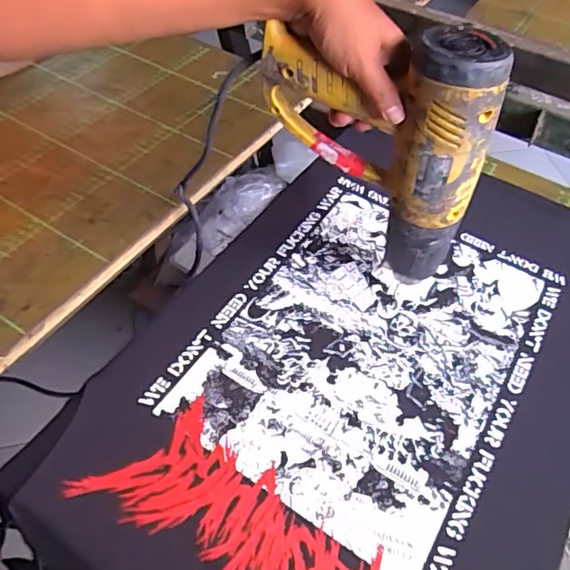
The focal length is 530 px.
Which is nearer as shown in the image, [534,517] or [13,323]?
[534,517]

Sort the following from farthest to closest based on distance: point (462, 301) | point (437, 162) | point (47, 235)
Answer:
point (47, 235), point (462, 301), point (437, 162)

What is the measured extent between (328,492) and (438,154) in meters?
0.28

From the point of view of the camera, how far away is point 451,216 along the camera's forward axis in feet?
1.40

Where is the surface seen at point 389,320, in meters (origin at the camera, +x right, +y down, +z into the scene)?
(0.104, 0.034, 0.525)

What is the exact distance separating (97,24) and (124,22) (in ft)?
0.05

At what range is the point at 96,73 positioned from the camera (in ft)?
2.57

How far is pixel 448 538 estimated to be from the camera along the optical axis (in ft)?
1.36

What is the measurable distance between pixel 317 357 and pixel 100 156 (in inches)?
15.20

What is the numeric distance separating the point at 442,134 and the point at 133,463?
35.1 centimetres

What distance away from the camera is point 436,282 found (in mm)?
545

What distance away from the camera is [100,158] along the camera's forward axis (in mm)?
676

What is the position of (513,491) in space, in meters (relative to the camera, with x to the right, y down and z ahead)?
(0.184, 0.163, 0.429)

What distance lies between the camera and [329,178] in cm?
63.1

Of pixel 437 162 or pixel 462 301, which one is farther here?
pixel 462 301

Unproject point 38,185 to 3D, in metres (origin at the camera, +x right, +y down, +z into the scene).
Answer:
(-0.285, -0.120, 0.650)

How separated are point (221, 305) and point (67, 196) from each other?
0.24 meters

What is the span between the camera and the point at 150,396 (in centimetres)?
49.1

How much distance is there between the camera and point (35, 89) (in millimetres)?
763

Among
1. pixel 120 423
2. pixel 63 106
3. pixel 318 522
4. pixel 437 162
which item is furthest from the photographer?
pixel 63 106

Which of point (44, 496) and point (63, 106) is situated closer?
point (44, 496)

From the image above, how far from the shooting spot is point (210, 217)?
4.708 ft

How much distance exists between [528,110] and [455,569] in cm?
54.5
